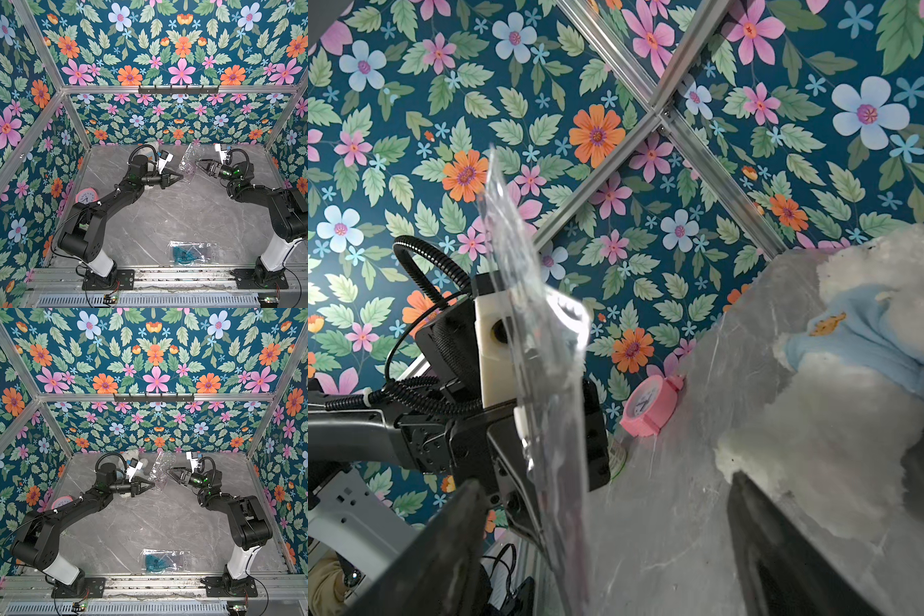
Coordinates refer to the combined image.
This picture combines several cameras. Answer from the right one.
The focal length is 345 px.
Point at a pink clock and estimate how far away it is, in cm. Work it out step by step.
Location: (649, 406)
Edges: (630, 434), (673, 375)
Span in the image = √((673 − 630)² + (434 − 375)²) = 73 px
True span ≈ 13.2 cm
Depth = focal length × true span ÷ span in the image = 345 × 13.2 ÷ 73 = 62.4 cm
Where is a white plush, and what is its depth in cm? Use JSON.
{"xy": [862, 383], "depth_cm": 27.7}
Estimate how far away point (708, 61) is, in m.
0.530
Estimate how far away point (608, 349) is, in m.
0.790
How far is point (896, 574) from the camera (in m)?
0.248
